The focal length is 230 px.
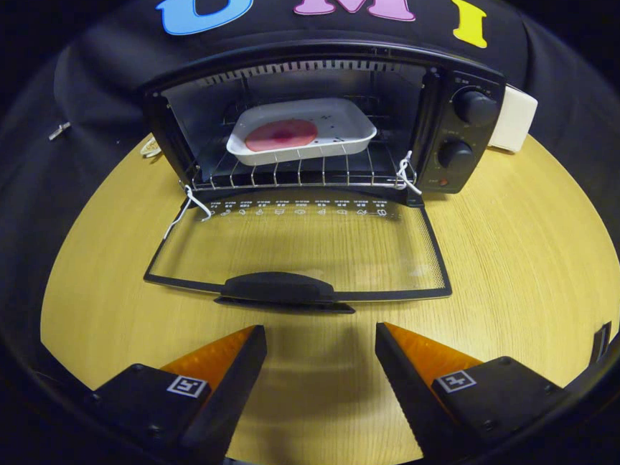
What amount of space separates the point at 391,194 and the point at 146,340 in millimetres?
315

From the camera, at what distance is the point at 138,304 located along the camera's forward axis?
20.8 centimetres

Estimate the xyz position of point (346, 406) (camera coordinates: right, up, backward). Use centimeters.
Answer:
(2.7, -16.1, -13.7)

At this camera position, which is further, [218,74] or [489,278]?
[489,278]

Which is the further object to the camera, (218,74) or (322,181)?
(322,181)

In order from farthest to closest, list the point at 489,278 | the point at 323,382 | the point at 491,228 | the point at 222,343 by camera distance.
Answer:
1. the point at 491,228
2. the point at 489,278
3. the point at 323,382
4. the point at 222,343

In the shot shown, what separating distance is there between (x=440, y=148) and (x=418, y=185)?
2.30 inches

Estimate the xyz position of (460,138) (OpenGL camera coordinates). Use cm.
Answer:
(14.0, 10.3, -17.1)

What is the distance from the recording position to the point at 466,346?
15.2cm

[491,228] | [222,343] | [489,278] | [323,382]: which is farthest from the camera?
[491,228]

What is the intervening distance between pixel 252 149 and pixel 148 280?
0.18 meters

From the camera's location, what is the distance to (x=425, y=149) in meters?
0.20

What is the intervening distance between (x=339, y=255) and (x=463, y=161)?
0.17 m

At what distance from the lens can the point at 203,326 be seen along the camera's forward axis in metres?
0.19

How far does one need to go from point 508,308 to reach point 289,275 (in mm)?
224

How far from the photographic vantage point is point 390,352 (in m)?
0.11

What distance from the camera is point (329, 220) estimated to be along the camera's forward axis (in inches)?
10.08

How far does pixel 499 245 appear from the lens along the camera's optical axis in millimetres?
212

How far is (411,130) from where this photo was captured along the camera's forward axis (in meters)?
0.19

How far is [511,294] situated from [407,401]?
196 millimetres

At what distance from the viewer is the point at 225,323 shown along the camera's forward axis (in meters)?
0.19

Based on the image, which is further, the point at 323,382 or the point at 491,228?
the point at 491,228

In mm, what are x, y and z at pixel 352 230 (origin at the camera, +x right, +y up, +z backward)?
(45, 2, -245)
